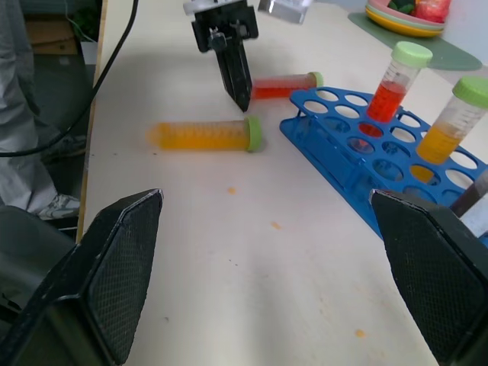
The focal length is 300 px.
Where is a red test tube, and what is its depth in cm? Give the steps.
Position in the image: (282, 85)
Edges: (285, 76), (288, 97)
Apparent size = √((288 − 285)² + (97 − 76)²) = 21 px
Physical size ≈ 2.7 cm
Depth = focal length × physical size ÷ apparent size = 300 × 2.7 ÷ 21 = 38.6 cm
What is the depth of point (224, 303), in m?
0.201
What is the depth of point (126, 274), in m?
0.069
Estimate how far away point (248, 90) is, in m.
0.336
